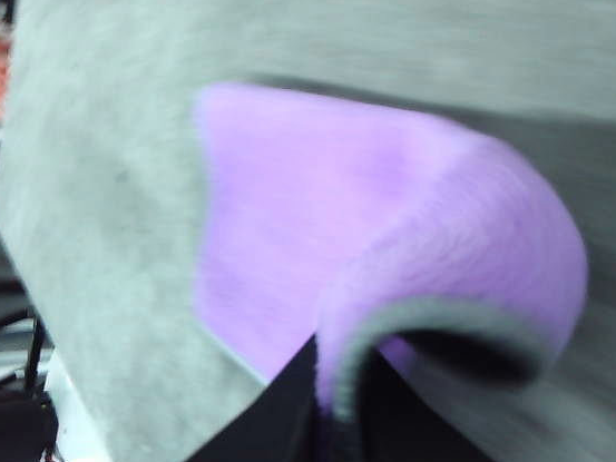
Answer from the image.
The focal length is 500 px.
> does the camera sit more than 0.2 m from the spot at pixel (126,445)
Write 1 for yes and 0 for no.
1
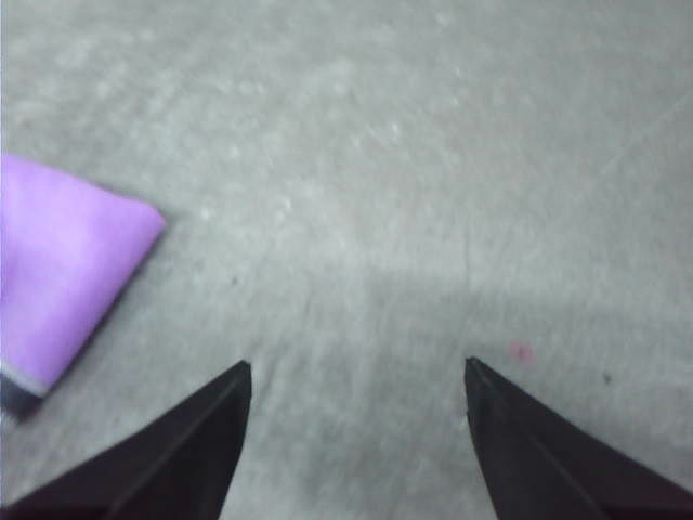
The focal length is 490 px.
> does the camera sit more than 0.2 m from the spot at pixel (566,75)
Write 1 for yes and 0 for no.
1
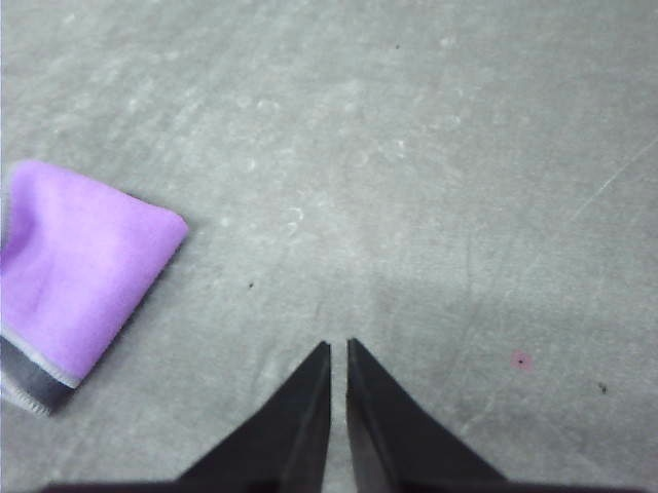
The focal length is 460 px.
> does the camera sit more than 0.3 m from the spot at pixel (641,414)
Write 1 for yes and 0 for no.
0
